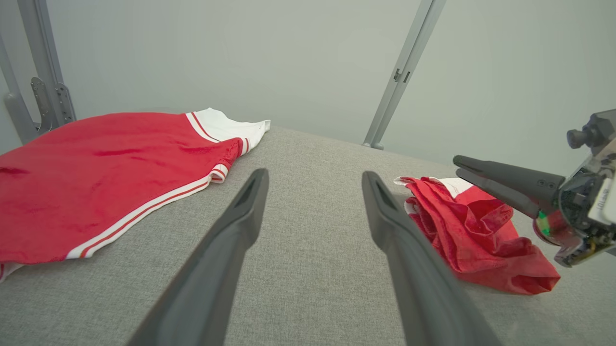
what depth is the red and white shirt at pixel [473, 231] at approx. 237 mm
